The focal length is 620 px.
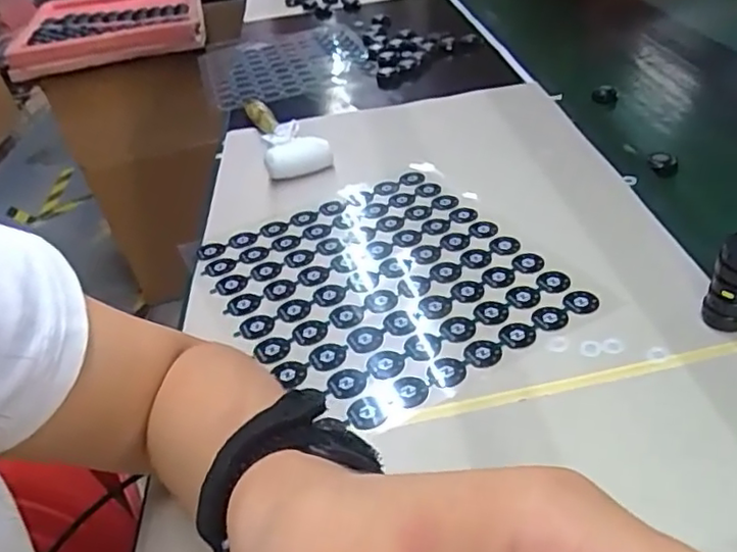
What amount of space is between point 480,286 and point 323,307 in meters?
0.114

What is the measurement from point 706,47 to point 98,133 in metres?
1.316

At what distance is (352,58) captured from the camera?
3.176ft

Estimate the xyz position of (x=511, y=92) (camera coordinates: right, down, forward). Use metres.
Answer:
(0.175, -0.222, 0.743)

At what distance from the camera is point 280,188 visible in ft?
2.097

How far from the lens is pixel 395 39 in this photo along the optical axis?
0.944m

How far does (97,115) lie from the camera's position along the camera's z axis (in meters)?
1.556

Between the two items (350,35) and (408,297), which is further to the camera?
(350,35)

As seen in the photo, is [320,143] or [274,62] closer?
[320,143]

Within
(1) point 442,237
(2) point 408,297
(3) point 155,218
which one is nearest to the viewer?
(2) point 408,297

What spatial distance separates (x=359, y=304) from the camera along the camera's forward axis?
45.3 cm

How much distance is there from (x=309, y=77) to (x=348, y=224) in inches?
17.20

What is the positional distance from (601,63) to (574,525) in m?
1.566

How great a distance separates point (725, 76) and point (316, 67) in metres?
0.566

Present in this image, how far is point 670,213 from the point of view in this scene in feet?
1.722

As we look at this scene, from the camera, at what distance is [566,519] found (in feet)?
0.302

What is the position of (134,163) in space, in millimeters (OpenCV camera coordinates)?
(-532, -257, 1535)

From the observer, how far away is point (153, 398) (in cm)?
29.2

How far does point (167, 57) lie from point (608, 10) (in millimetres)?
982

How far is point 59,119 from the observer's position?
1557mm

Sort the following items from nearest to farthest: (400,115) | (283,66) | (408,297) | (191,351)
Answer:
(191,351), (408,297), (400,115), (283,66)

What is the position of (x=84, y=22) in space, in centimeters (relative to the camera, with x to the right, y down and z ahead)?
(-71.1, -64.1, 172.0)

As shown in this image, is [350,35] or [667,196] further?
[350,35]
